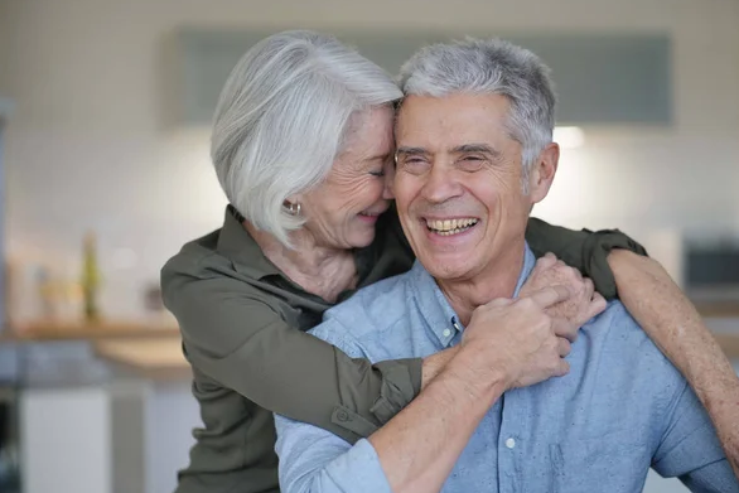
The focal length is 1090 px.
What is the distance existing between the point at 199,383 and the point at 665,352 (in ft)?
2.62

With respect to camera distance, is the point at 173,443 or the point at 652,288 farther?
the point at 173,443

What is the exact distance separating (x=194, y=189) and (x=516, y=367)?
15.6ft

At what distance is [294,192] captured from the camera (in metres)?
1.82

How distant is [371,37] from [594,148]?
1.59m

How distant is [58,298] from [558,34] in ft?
10.1

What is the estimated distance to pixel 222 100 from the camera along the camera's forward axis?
186cm

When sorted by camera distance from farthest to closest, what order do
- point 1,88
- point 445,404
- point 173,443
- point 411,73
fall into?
point 1,88, point 173,443, point 411,73, point 445,404

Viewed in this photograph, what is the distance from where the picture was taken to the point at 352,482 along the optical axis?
1.37 meters

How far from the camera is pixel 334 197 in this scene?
5.99 ft

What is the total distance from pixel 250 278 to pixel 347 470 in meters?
0.54

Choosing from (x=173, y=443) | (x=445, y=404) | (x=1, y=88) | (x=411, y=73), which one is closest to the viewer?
(x=445, y=404)

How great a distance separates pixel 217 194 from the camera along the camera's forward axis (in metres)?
6.15

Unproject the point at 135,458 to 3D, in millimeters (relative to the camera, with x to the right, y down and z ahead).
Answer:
(-627, 568, 2910)

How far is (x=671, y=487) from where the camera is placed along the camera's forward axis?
2611 mm

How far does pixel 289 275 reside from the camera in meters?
1.93

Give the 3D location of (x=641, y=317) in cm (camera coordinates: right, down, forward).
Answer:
(43, 11, 172)

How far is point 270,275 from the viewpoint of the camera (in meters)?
1.87

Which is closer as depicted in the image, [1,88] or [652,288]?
[652,288]

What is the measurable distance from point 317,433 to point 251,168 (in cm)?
49

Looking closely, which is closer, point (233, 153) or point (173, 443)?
point (233, 153)

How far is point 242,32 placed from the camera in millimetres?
5655

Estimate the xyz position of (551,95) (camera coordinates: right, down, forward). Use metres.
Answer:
(0.29, -0.24, 1.73)
